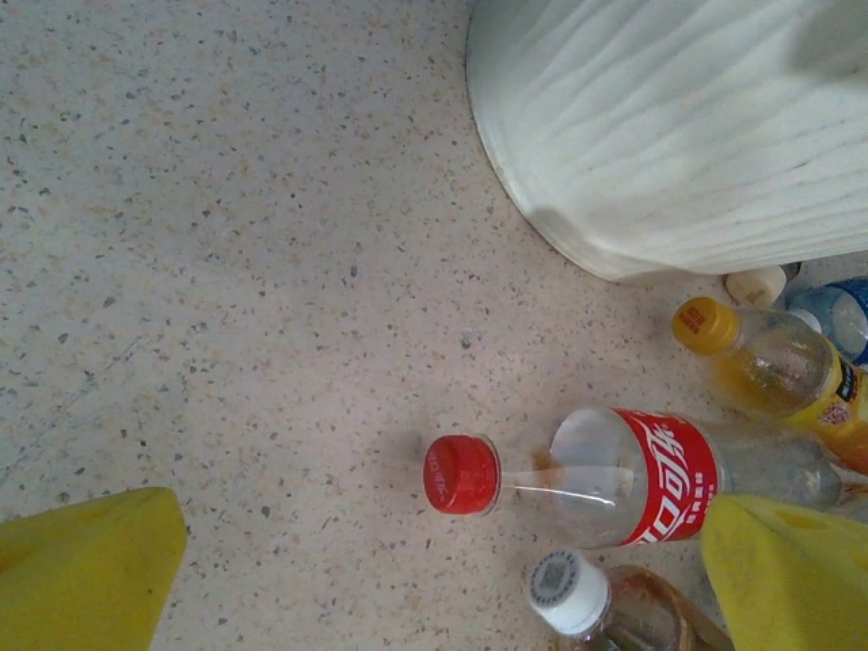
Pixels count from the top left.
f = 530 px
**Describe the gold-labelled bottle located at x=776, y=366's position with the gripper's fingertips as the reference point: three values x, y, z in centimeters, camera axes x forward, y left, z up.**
(19.6, -18.8, 1.1)

